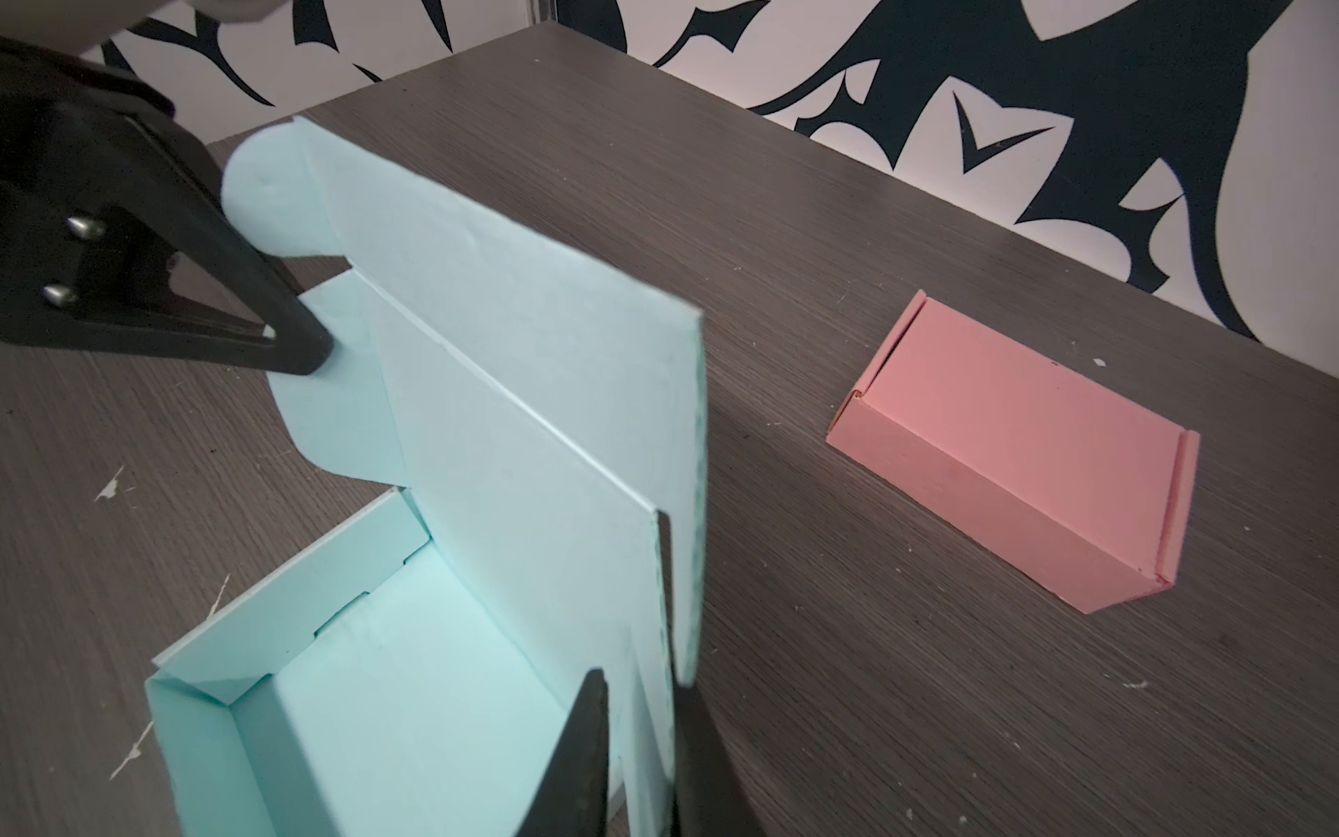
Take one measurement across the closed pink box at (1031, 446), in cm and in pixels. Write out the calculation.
True span ≈ 11.0 cm
Opposite edges: (981, 545), (1071, 370)
Apparent span = √((1071 − 981)² + (545 − 370)²) = 197 px
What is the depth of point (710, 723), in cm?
6.7
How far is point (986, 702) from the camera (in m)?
0.214
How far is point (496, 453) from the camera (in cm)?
12.2
